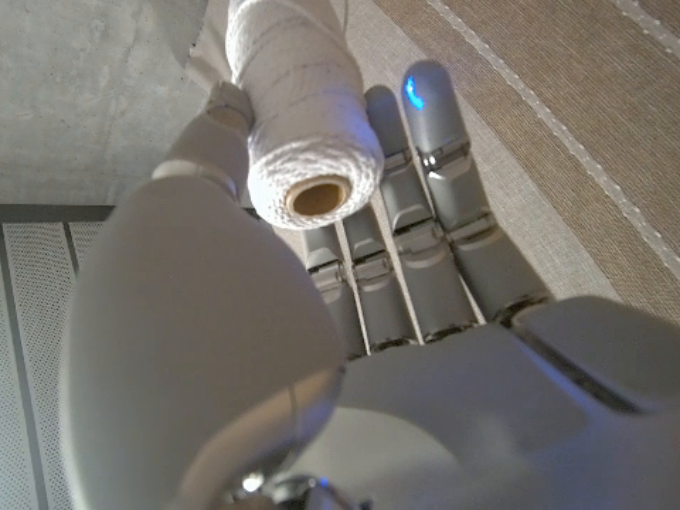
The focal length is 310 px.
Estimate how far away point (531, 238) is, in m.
0.416
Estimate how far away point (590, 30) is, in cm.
36.6
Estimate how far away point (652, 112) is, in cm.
33.9
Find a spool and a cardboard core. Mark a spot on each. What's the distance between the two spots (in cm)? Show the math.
Spool: at (303, 119), depth ~ 10.3 cm
Cardboard core: at (313, 200), depth ~ 12.1 cm
Gap in the image plane ~ 2.1 cm
Depth gap = 12.1 - 10.3 = 1.8 cm
Distance = sqrt(gap in the image plane**2 + depth gap**2) = sqrt(2.1**2 + 1.8**2) = 2.8 cm
